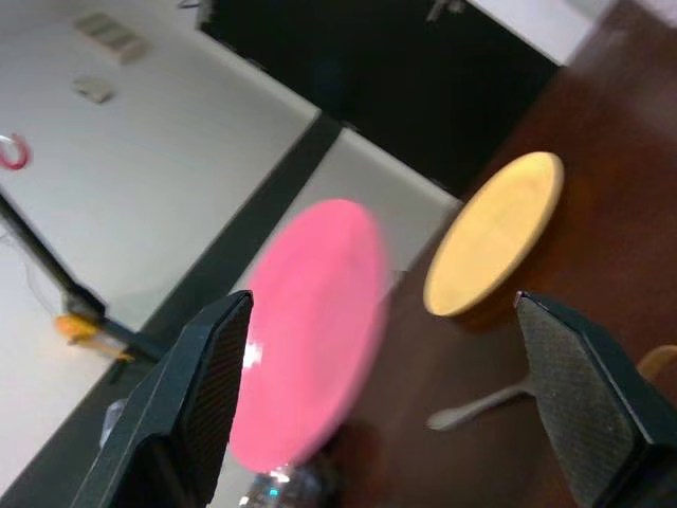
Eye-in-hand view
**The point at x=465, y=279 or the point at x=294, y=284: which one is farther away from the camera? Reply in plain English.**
The point at x=465, y=279 is the farther one.

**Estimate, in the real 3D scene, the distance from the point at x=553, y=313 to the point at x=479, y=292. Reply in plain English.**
Close to 13 inches.

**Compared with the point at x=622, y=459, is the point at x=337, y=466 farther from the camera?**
Yes

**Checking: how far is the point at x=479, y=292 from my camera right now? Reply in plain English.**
The depth is 16 inches.

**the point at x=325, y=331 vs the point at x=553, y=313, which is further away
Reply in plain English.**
The point at x=325, y=331 is the more distant one.

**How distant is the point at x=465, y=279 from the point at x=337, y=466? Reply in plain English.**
11 inches or so.

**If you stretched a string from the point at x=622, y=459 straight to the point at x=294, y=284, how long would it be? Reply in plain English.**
Estimated: 12 inches.

